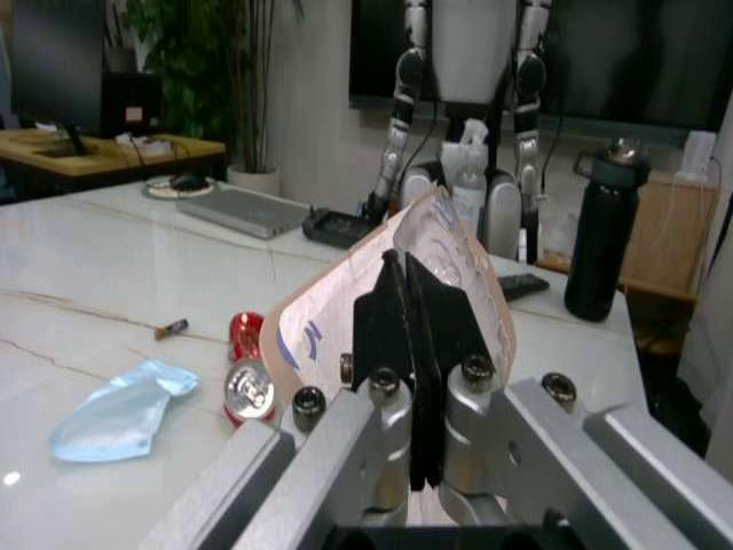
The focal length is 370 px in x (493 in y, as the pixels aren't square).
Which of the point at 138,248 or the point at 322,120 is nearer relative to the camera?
the point at 138,248

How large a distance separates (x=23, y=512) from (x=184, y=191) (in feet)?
2.91

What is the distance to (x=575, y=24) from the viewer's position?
6.160ft

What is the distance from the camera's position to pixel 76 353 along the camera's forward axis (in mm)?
460

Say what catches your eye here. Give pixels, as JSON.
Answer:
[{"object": "flat transparent wrapper", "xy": [441, 258]}]

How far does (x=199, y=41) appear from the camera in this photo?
258.5cm

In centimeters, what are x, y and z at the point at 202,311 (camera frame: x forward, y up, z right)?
(56.0, -4.0, -24.1)

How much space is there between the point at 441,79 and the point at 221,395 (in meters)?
0.79

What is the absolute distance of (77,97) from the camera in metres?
1.43

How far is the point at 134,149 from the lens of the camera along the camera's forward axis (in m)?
1.67

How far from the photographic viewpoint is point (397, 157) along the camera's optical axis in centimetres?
104.5

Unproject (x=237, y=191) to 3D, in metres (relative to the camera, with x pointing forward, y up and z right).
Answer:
(1.067, 0.180, -0.357)

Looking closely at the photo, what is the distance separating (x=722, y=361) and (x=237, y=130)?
3045 millimetres

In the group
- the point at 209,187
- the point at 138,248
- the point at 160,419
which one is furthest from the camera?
the point at 209,187

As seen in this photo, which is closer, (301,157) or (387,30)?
(387,30)

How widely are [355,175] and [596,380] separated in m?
2.49

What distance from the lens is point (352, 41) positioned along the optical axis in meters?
2.49

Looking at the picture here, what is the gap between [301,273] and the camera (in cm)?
68.6
